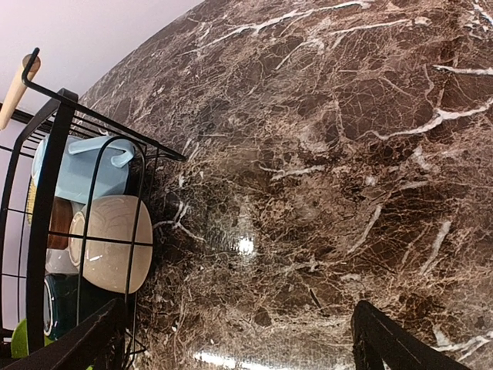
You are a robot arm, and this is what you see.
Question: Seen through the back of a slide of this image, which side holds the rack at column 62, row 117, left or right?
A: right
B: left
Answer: A: right

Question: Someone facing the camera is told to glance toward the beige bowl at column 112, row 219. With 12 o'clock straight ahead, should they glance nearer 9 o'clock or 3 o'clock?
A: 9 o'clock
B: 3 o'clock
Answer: B: 3 o'clock

